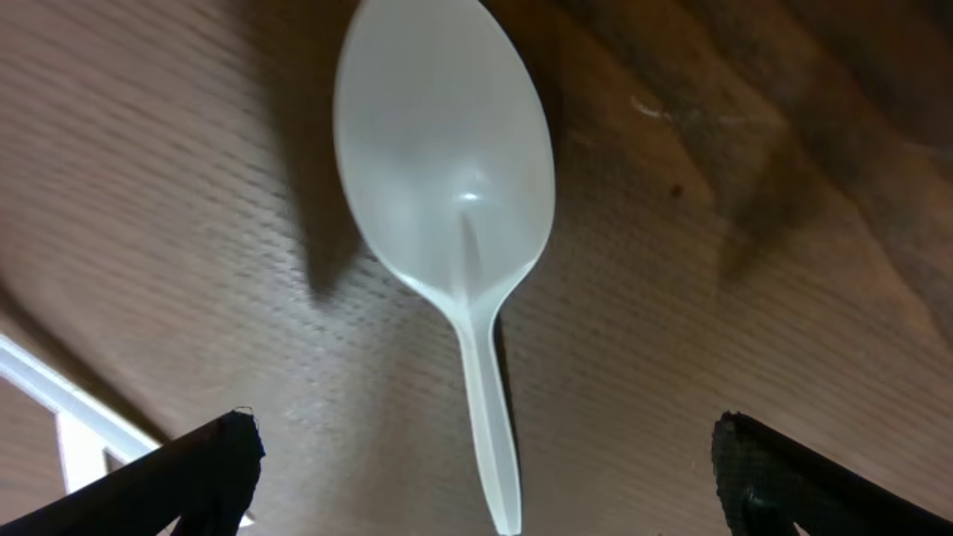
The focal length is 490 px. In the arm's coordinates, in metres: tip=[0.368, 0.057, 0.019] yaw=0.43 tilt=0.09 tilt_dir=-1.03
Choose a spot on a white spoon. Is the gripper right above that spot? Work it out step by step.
White spoon: pixel (444, 149)
Going straight down, the gripper lands at: (476, 356)
Gap right in the picture ≈ -0.006 m
Gap up in the picture ≈ 0.050 m
Picture right, in the arm's axes = (cos(yaw), sin(yaw)) = (cos(0.43), sin(0.43)) = (0.909, 0.417)
Picture up, in the arm's axes = (-sin(yaw), cos(yaw)) = (-0.417, 0.909)
Move = gap right * picture right + gap up * picture up = -0.006 * (0.909, 0.417) + 0.050 * (-0.417, 0.909) = (-0.026, 0.043) m
New position = tip + move = (0.368, 0.057) + (-0.026, 0.043) = (0.342, 0.100) m
Length of the move = sqrt((-0.026)^2 + 0.043^2) = 0.050 m
Lined up (within 0.02 m)? 0.050 >= 0.02, so no
